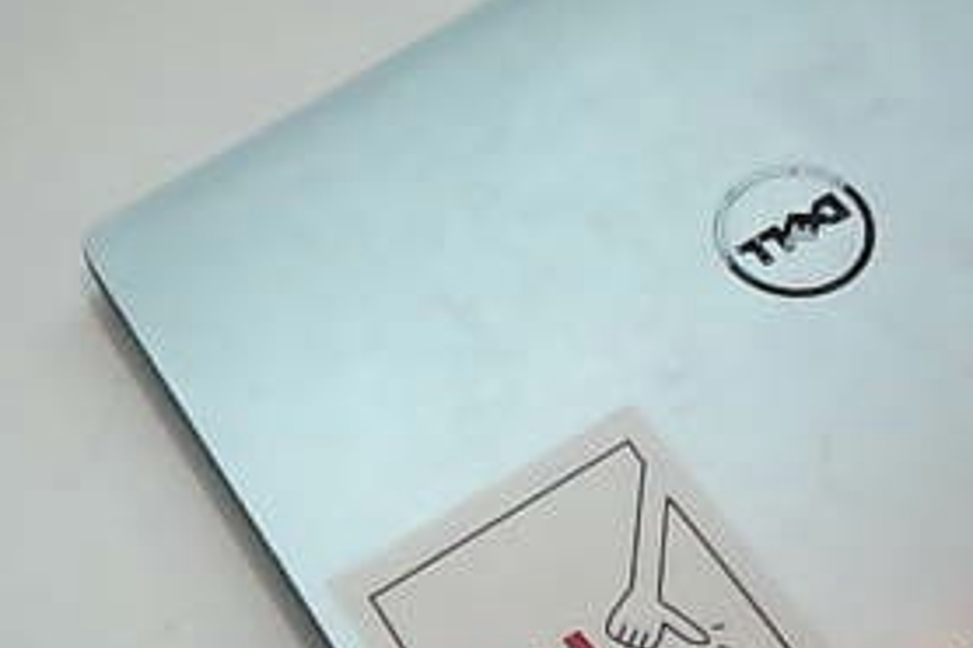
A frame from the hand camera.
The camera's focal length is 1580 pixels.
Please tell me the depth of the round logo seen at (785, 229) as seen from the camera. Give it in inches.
about 16.6 in
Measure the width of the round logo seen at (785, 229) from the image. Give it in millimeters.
about 40 mm
